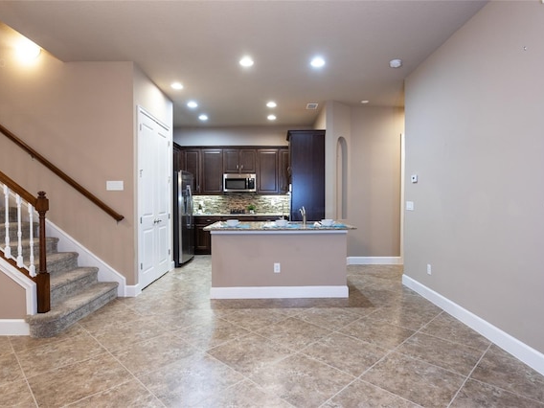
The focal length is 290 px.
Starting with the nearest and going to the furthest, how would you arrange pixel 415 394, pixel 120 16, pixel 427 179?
pixel 415 394
pixel 120 16
pixel 427 179

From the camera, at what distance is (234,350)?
2.34 metres

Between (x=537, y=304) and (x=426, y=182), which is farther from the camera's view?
(x=426, y=182)

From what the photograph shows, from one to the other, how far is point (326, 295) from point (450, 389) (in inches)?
72.1

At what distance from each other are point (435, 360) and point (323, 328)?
945 millimetres

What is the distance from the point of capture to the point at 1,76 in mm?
3618

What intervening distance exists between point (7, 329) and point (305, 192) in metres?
4.25

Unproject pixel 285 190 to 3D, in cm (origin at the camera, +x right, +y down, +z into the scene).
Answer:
(33, -32, 664)

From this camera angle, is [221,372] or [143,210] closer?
[221,372]

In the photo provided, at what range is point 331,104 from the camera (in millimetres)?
5141

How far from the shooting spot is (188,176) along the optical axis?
574 cm

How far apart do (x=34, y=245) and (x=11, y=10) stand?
7.65 feet

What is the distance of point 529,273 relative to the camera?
7.06ft

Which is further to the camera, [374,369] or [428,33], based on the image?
[428,33]

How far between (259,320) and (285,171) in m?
4.24

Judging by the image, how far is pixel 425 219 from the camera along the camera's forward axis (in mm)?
3561

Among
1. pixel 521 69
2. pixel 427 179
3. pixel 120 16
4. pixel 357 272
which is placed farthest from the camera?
pixel 357 272

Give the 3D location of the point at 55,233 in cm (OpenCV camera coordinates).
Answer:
(-275, 37, 363)

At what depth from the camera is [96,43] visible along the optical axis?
3.19 meters

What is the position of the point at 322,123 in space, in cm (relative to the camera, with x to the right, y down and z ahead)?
(99, -159, 561)

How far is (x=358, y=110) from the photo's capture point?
5.43 metres

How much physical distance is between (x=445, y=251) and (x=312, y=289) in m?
1.59

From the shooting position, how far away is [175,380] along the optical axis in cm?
195
